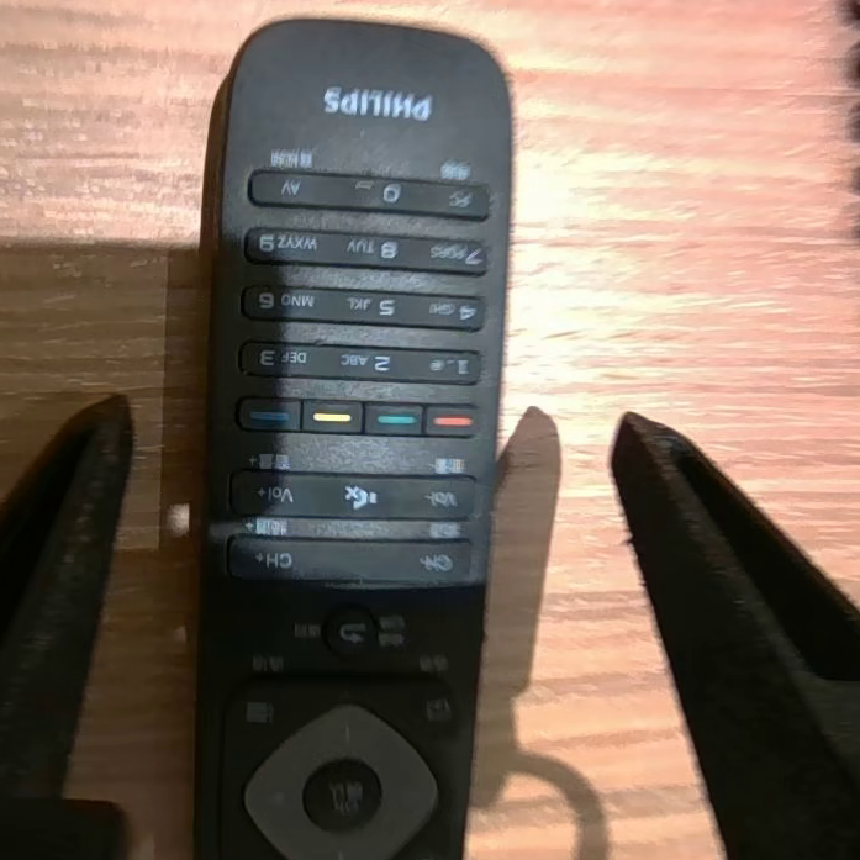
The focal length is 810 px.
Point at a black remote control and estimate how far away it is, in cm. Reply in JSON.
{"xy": [363, 127], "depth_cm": 8.9}
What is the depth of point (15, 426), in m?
0.148
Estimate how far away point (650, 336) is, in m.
0.165
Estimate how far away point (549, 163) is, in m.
0.156
